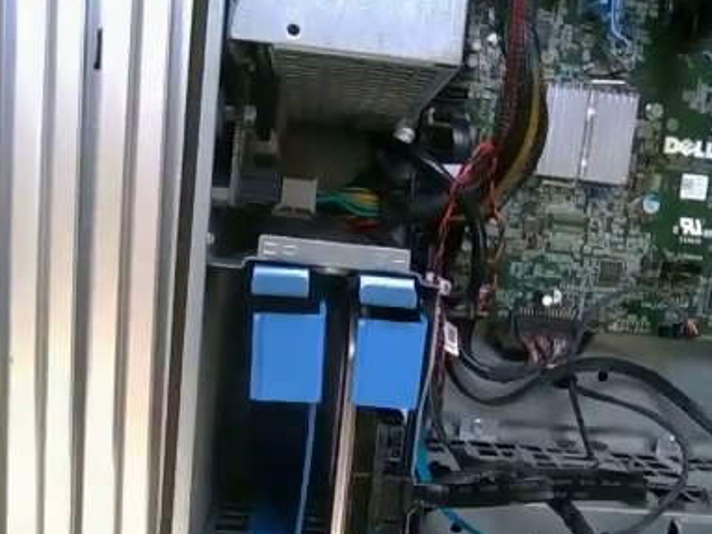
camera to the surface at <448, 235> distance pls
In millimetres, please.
313 mm
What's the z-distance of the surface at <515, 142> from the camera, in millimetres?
286 mm
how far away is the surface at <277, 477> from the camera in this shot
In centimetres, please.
34.2 cm
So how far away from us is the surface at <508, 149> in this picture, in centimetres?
28.7 cm
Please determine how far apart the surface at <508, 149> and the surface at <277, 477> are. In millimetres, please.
181 mm
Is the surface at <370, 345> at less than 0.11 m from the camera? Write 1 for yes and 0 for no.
0
